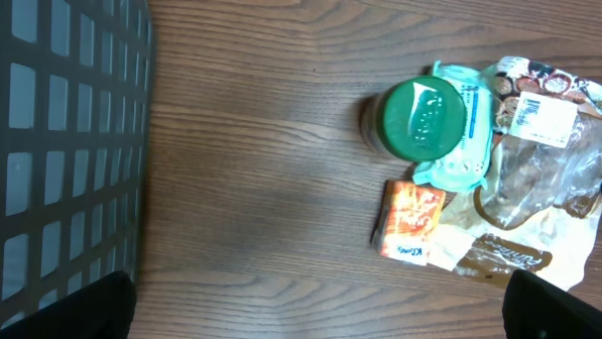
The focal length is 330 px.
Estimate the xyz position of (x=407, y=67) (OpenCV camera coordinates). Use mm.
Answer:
(108, -103, 328)

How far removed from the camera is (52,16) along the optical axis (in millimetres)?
155

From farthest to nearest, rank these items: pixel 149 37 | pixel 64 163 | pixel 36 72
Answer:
pixel 149 37 → pixel 64 163 → pixel 36 72

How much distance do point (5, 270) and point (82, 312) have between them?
10.6cm

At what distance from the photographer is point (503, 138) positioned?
0.30 meters

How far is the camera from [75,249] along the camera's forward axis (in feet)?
0.64

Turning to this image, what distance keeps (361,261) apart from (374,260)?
14 millimetres

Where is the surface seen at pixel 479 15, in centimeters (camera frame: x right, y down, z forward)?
(18.1, -15.6, 32.7)

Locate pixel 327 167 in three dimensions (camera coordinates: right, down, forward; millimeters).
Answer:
(27, -1, 333)

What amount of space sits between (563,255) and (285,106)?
31.9 cm

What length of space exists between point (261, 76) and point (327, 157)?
4.08 inches

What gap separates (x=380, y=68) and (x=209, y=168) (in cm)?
19.9

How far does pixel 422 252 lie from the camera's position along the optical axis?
317 millimetres

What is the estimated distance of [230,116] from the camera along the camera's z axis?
1.071 feet

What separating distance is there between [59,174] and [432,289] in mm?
342

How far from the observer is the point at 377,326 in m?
0.35

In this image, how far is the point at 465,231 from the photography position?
0.31 m

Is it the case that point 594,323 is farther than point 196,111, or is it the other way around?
point 196,111

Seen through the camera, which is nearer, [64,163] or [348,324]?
[64,163]

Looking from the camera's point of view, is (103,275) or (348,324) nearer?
(103,275)

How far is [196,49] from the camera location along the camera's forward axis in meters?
0.32

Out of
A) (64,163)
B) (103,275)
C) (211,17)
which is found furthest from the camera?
(211,17)

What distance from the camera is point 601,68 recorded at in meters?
0.33
